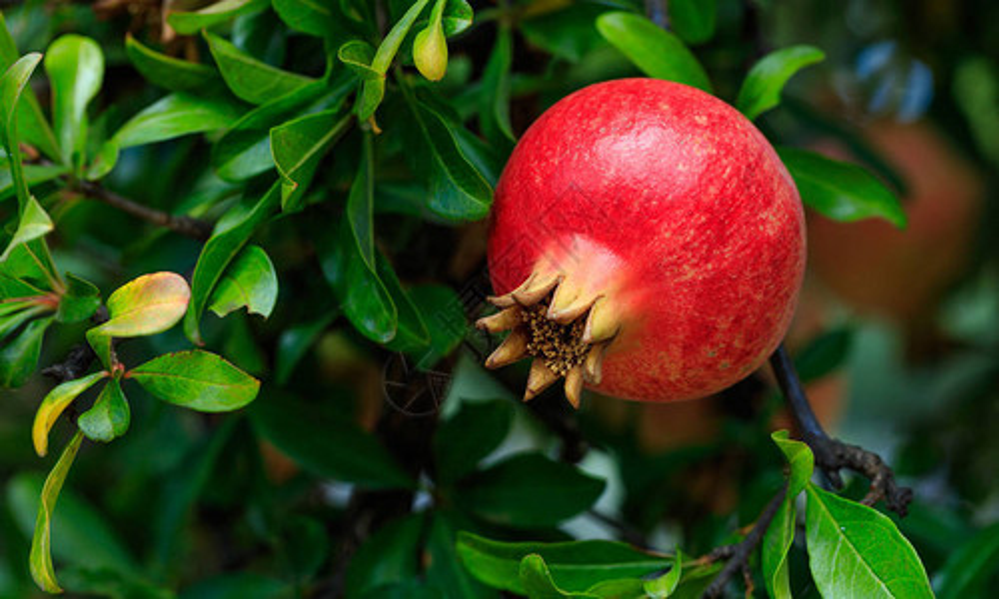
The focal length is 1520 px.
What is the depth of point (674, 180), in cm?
39.0
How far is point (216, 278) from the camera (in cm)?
41.2
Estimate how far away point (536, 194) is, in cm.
40.0
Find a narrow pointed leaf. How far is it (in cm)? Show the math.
Position in the image: (224, 254)
Edge pixels: (184, 332), (276, 182)
Span in the image = √((276 - 184)² + (332 - 182)²) = 176 px
Physical span ≈ 4.8 cm
Distance from the camera = focal length × physical span / span in the image = 1520 × 4.8 / 176 = 41.5 cm
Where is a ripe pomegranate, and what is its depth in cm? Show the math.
Position in the image: (642, 244)
Edge pixels: (566, 396), (718, 100)
Span in the image = √((718 - 566)² + (396 - 100)²) = 333 px
Physical span ≈ 8.6 cm
Distance from the camera = focal length × physical span / span in the image = 1520 × 8.6 / 333 = 39.3 cm
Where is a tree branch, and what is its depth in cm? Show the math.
Position in the image: (836, 448)
Edge pixels: (770, 358), (902, 514)
Span in the image = √((902 - 770)² + (514 - 358)²) = 204 px
Physical span ≈ 5.8 cm
Distance from the camera = focal length × physical span / span in the image = 1520 × 5.8 / 204 = 43.2 cm
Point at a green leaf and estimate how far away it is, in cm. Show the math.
Position in the image: (360, 260)
Edge pixels: (364, 136), (366, 336)
Span in the image = √((366 - 364)² + (336 - 136)²) = 200 px
Physical span ≈ 5.6 cm
Distance from the camera = focal length × physical span / span in the image = 1520 × 5.6 / 200 = 42.6 cm
